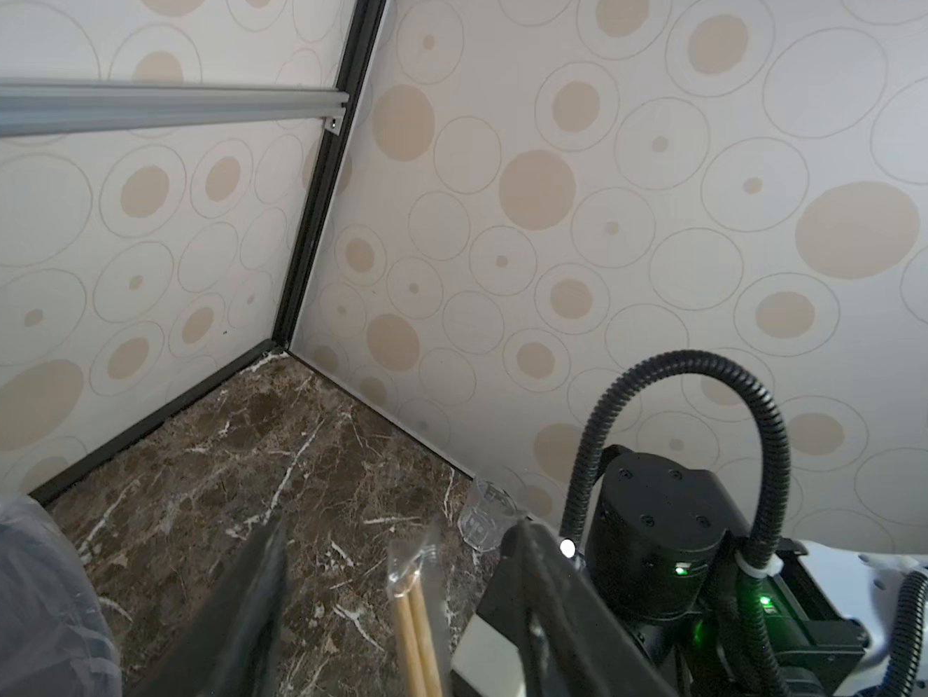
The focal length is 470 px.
Work out whether, in its camera frame, the gripper shifts up or down to point straight at the packaging at x=426, y=614.
Answer:
down
Looking at the image, how far left or right of the fingertips is the packaging at x=426, y=614?
Answer:
0.3 inches right
Along the approach direction, how far must the gripper still advance to reach the packaging at x=426, y=614?
Answer:
0.8 inches
